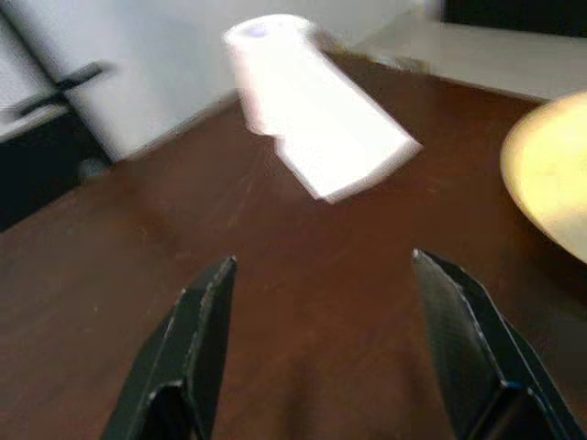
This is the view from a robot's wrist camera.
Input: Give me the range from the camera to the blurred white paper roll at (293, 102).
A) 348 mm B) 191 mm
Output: A
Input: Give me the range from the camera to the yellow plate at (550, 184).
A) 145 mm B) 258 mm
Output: B
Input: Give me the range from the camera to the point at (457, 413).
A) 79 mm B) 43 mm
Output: A
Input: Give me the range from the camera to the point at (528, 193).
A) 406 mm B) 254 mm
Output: B
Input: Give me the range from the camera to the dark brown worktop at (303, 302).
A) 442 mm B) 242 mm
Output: B
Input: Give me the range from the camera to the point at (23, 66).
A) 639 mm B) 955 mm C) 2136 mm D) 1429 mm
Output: B
